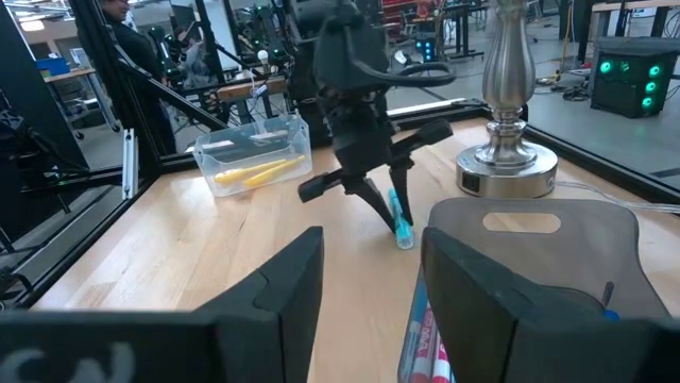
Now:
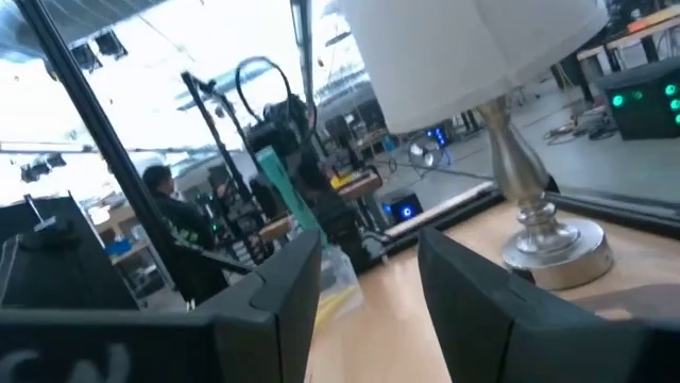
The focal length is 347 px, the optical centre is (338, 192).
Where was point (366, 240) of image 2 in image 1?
[328, 118]
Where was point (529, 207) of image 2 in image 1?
[503, 118]
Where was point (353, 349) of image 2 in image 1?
[290, 209]
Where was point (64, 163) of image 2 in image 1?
out of view
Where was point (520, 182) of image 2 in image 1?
[506, 89]
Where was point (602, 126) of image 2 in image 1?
[580, 88]
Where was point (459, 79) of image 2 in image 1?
out of view
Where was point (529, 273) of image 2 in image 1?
[477, 180]
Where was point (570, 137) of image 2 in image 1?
[546, 90]
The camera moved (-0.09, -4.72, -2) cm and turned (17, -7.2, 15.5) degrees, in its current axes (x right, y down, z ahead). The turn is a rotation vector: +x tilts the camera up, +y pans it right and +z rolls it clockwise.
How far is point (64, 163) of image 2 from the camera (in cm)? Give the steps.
Same point in image 1: out of view, so can't triangulate
Depth ≈ 384.7 cm
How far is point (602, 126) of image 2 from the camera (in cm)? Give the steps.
Same point in image 1: (580, 88)
Lens distortion: small
Corrected for the turn = (580, 88) rotated by (-17, 7.2, -15.5) degrees = (605, 121)
Disparity in y = 121 − 126 = -5 px, too small to triangulate
Depth ≈ 327.2 cm
